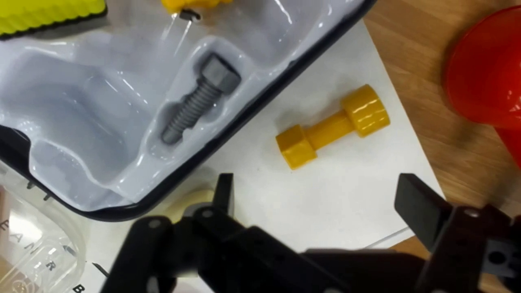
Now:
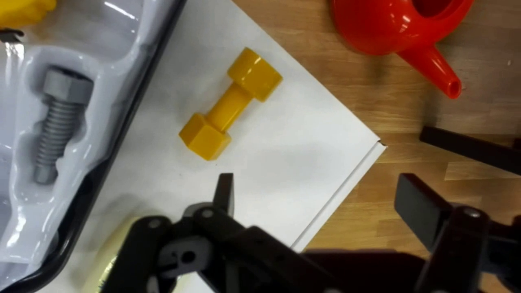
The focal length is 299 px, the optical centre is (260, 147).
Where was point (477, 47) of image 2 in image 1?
out of view
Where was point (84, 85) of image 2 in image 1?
[233, 78]
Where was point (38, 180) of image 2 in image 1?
[164, 138]
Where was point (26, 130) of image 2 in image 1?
[175, 99]
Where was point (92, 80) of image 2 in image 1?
[240, 77]
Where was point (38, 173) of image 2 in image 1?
[166, 133]
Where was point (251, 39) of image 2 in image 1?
[372, 77]
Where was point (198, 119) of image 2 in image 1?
[299, 132]
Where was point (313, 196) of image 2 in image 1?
[364, 233]
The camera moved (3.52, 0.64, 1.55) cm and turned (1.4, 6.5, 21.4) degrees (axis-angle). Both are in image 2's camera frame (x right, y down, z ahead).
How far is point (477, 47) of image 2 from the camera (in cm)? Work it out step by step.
In image 1: out of view, so can't triangulate
Estimated depth ≈ 35.4 cm
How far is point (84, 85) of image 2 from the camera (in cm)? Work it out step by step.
In image 1: (233, 78)
Lens distortion: small
Without the rotation = (233, 78) rotated by (-1.4, -6.5, -21.4) degrees = (177, 105)
Shift in x = 177 - 84 = 93 px
Pixels from centre = 177 - 260 = -83 px
Depth = (focal length * move right - pixels from centre * move ahead) / shift = (299 * 3.52 - (-83) * 1.55) / 93 = (1052.48 - (-128.65)) / 93 = 1181.13 / 93 = 12.7 cm
